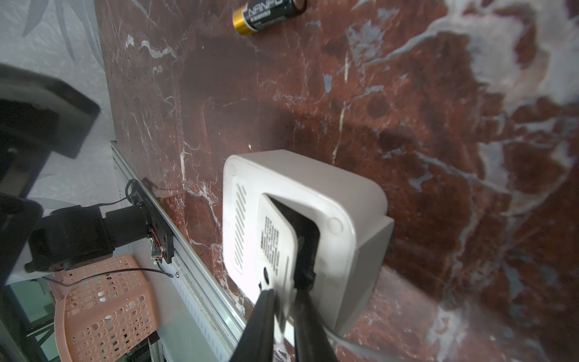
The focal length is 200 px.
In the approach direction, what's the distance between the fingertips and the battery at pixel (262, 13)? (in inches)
3.1 in.
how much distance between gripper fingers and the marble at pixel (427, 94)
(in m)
0.102 m.
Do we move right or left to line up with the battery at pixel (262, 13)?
Left.
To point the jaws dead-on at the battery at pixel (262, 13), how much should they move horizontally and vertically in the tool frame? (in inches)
Left by 0.5 in, up by 4.6 in.
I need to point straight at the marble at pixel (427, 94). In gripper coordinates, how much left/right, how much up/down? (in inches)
Right by 2.3 in, up by 3.2 in.
